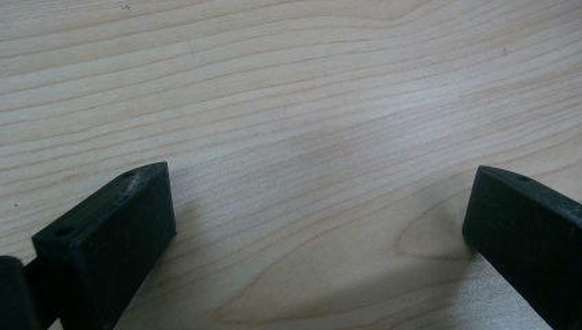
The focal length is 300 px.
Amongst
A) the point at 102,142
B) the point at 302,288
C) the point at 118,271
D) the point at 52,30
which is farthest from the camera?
the point at 52,30

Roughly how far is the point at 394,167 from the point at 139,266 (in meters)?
0.086

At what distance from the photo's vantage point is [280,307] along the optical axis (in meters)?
0.089

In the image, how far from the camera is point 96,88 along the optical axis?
0.121m

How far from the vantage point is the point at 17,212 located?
3.94 inches

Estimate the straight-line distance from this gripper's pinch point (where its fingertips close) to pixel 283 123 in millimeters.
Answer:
27

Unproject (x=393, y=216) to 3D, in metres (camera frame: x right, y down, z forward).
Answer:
(0.034, 0.017, 0.100)

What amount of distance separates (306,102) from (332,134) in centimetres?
1.7

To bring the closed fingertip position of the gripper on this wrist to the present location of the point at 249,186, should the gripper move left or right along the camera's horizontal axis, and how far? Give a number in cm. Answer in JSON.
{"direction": "left", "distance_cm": 2.4}

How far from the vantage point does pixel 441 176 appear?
0.348 feet

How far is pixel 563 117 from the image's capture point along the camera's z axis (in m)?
0.117

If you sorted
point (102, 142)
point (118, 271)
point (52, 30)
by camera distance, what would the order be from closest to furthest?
point (118, 271)
point (102, 142)
point (52, 30)

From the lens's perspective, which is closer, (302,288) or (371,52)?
(302,288)

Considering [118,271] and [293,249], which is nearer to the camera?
[118,271]

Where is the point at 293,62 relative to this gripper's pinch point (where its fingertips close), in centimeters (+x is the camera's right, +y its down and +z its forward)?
(-0.9, -5.1, 1.3)

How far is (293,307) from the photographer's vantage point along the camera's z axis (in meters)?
0.089

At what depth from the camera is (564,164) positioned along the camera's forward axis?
4.26 inches

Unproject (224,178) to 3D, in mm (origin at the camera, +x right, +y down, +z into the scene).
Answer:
(-24, 4, 105)

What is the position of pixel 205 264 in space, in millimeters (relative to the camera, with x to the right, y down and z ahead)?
(-27, 31, 94)

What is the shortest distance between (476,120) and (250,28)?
0.339 feet

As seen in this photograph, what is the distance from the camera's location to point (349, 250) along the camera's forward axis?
9.5 centimetres

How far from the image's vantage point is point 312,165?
107mm

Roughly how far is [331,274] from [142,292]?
0.191 ft

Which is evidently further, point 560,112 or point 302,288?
point 560,112

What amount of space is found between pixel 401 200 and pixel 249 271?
56 mm

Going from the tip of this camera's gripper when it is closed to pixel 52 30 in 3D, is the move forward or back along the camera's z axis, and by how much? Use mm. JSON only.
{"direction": "forward", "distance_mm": 20}

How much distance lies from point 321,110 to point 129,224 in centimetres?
7.8
